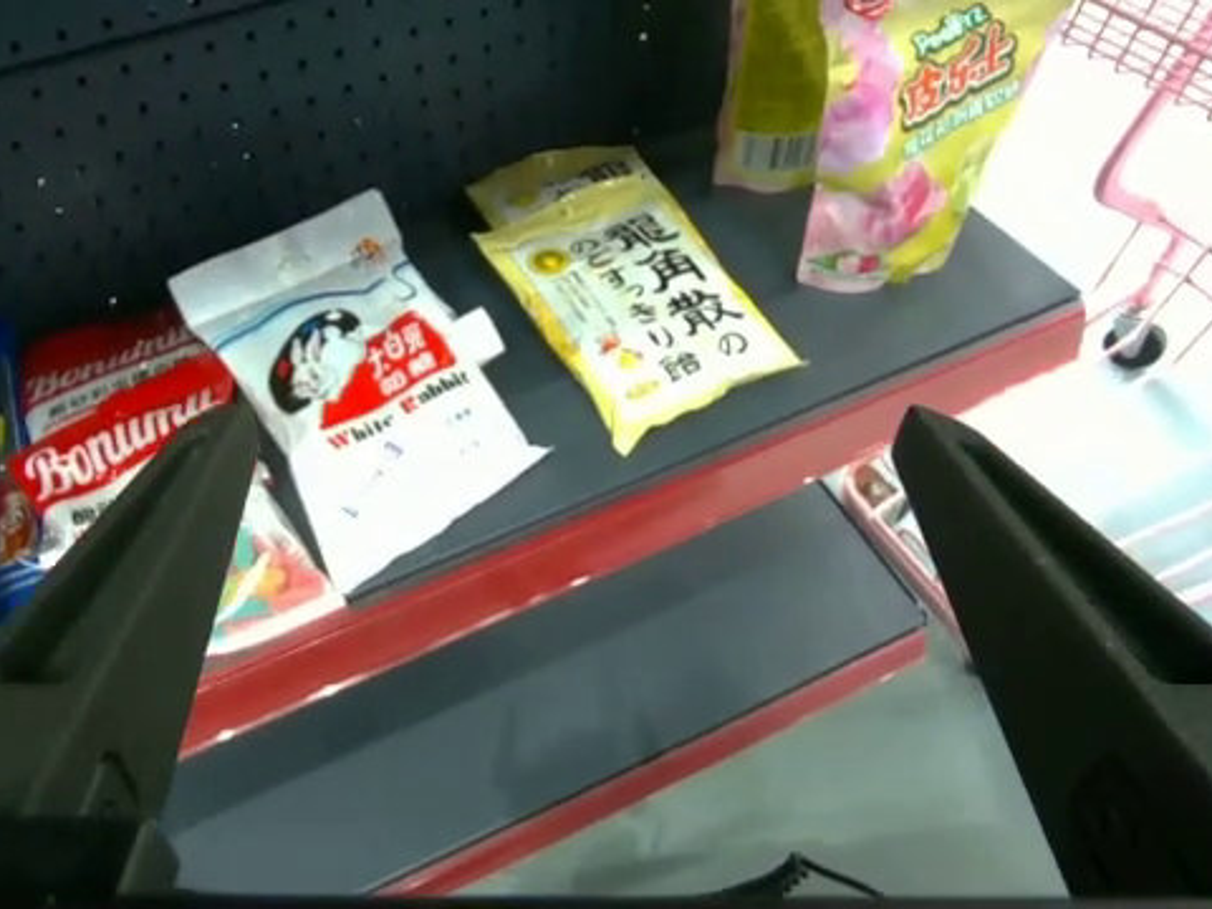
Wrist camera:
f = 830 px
(1) Do you think the white candy bag at column 314, row 311 is too wide for the gripper fingers if they open to 6 centimetres? True or false?
Solution: True
(2) Considering the location of the yellow lozenge bag at column 657, row 332, what displacement along the camera's left/right, up/down and forward/back would the white candy bag at column 314, row 311 need to reach it? Round it.
Solution: 20 centimetres to the right, then 1 centimetre down, then 1 centimetre forward
